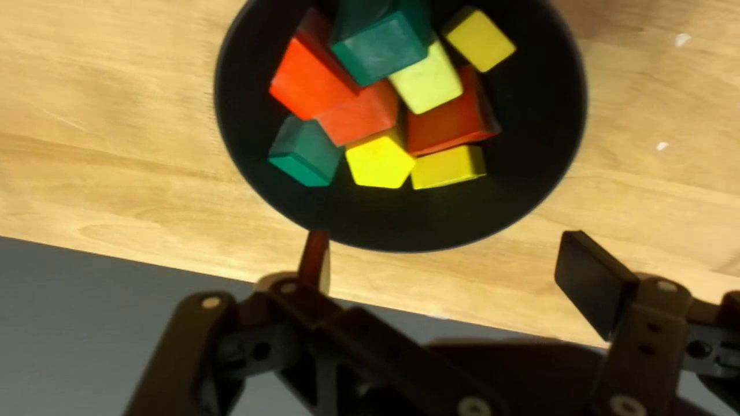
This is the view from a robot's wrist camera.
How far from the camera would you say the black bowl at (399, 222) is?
approx. 27.0 centimetres

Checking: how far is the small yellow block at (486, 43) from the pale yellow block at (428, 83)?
approx. 3.3 centimetres

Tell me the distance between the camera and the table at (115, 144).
approx. 31.4 centimetres

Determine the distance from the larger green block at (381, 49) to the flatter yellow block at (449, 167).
approx. 8.2 centimetres

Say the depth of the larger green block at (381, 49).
approx. 18.8 centimetres

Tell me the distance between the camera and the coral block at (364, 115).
approx. 22.2 centimetres

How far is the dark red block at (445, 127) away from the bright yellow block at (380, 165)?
approx. 4.2 centimetres

